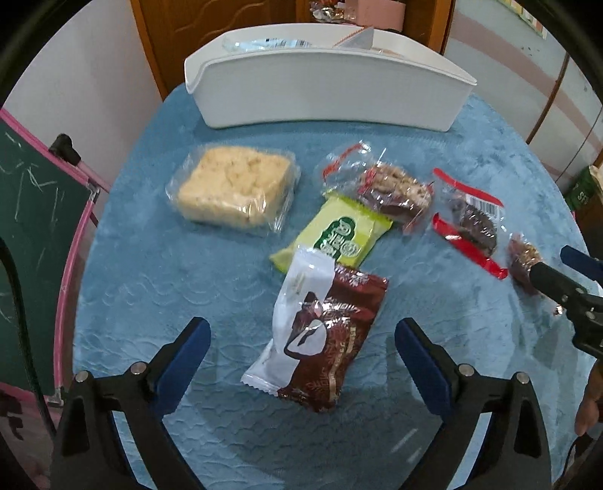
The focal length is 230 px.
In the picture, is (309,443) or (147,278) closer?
(309,443)

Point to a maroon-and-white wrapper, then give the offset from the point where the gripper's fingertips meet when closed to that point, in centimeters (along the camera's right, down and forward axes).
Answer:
(320, 339), offset (1.0, 0.5, -2.5)

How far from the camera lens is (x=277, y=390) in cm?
10.1

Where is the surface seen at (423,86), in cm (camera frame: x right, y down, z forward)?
(12.2, -16.7, 15.9)

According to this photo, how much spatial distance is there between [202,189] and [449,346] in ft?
0.610

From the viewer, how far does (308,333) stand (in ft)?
0.352

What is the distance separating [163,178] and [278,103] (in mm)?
131

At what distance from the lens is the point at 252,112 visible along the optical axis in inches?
7.73

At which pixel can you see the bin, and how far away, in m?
(328,94), 0.181 m

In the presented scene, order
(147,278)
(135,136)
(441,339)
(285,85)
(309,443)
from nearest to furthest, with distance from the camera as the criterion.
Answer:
(309,443)
(441,339)
(147,278)
(285,85)
(135,136)

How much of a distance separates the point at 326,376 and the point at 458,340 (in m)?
0.089

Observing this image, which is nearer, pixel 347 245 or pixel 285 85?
pixel 347 245

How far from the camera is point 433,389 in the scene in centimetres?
6.6

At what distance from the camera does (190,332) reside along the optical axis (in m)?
0.091

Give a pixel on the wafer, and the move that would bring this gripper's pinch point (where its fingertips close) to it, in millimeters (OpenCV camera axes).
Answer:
(337,236), offset (22, -46, 2)

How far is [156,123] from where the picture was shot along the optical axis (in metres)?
0.238

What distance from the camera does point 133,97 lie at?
2.412ft

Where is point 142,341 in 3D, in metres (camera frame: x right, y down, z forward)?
(-0.102, 0.056, 0.119)

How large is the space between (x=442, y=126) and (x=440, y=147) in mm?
39

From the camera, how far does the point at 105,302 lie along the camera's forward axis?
0.130 meters
